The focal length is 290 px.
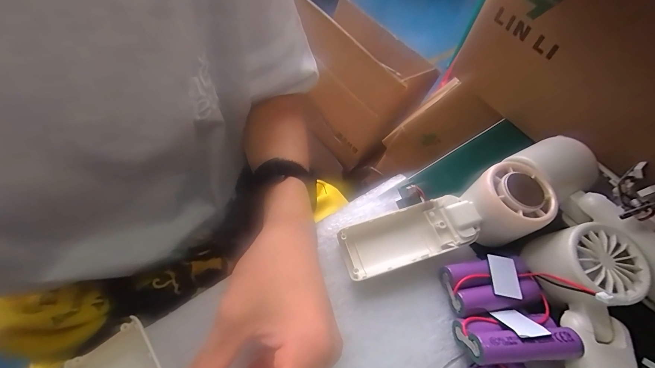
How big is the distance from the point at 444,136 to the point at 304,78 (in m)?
0.34

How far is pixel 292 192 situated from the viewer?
22.4cm

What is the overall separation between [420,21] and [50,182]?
80.60 inches

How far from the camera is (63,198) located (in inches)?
8.93

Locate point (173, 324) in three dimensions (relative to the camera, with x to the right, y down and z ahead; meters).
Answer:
(-0.109, 0.099, 0.208)

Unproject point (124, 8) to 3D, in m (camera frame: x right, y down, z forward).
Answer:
(-0.121, -0.105, 0.176)

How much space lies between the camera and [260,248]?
18.7cm

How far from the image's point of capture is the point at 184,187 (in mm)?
298

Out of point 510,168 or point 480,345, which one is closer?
point 480,345

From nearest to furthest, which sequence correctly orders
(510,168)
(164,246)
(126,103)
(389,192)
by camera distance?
(126,103)
(510,168)
(389,192)
(164,246)

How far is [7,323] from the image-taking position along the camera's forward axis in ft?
0.85

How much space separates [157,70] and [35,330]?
260 millimetres

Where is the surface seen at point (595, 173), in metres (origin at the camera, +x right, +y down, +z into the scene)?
(0.221, -0.009, 0.243)

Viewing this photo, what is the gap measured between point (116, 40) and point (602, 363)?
0.36m

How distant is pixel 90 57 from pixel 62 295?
0.801ft

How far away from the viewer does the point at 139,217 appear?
0.28m

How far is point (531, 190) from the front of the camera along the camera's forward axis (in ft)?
0.74

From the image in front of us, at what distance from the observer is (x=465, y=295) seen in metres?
0.21

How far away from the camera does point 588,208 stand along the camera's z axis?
22.5 cm

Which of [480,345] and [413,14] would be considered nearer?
[480,345]

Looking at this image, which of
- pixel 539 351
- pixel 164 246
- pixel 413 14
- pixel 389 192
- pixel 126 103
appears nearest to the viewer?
pixel 539 351

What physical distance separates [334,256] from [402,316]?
67mm

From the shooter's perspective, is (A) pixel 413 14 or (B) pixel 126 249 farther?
(A) pixel 413 14
